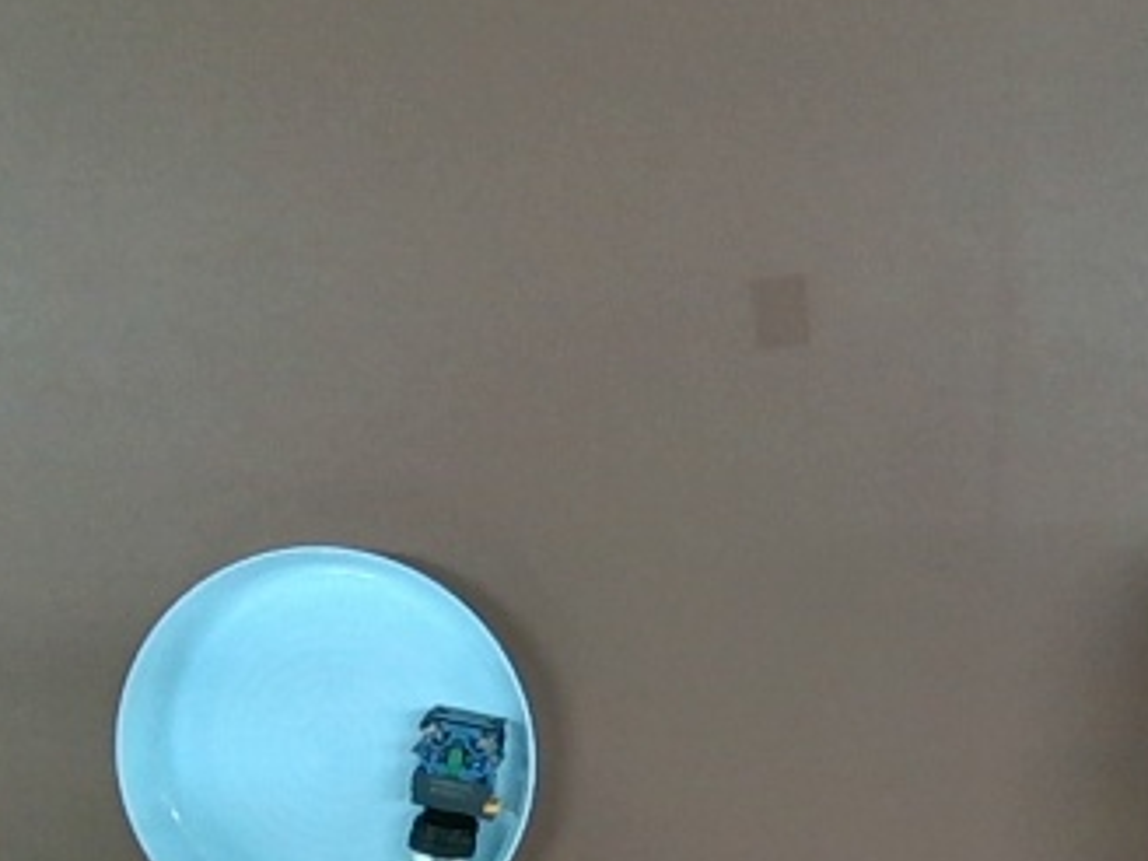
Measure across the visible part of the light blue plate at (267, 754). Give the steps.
Physical size ~ 18.3 cm
Opposite edges: (117, 754), (533, 754)
Size in pixels = 533 - 117 = 416 px
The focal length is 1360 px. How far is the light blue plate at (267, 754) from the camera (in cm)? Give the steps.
Depth = focal length * physical size / size in pixels = 1360 * 18.3 / 416 = 59.8 cm
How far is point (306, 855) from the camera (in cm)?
61.1
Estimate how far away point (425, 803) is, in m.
0.58
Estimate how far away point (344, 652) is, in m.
0.60
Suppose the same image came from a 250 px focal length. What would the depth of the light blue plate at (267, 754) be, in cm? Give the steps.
Depth = focal length * physical size / size in pixels = 250 * 18.3 / 416 = 11.0 cm
